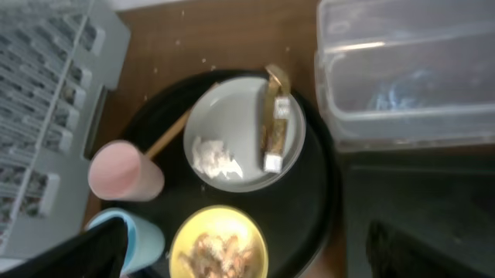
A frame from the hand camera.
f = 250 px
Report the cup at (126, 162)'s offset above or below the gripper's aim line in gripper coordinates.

Move 0.105 metres down.

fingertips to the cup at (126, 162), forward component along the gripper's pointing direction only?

Still 0.231 metres.

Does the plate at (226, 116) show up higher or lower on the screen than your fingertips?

In the camera image, the plate at (226, 116) appears higher than the fingertips.

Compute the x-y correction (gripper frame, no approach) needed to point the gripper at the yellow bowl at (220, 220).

Shift 0.034 metres left and 0.166 metres down.

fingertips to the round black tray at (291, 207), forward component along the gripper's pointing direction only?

Still 0.203 metres.

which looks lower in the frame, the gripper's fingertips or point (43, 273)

Point (43, 273) is lower in the frame.

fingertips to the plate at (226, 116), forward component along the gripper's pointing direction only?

Still 0.323 metres.

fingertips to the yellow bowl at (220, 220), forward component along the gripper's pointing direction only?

Still 0.185 metres.

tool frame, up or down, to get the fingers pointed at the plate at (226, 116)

You'd move down.

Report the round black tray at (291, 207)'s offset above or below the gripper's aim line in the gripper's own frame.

Move 0.159 metres down.

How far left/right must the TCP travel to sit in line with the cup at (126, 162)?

Estimate: 0.168 metres left.

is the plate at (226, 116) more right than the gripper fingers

no

